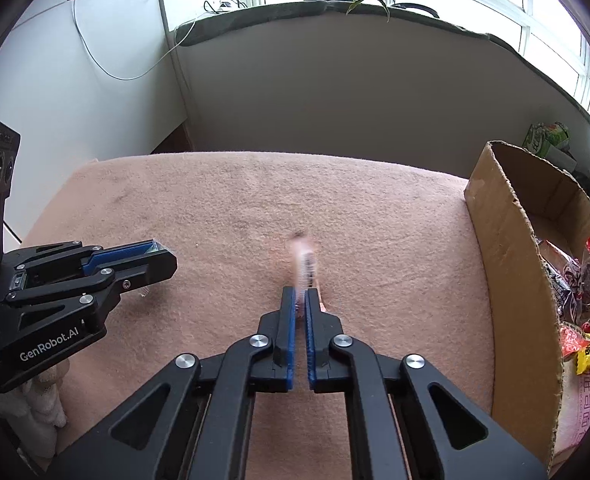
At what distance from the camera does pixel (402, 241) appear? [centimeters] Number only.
15.3

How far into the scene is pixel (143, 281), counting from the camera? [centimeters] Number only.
11.0

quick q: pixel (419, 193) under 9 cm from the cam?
no

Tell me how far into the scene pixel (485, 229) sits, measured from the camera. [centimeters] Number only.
13.1

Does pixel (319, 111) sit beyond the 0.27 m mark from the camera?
yes

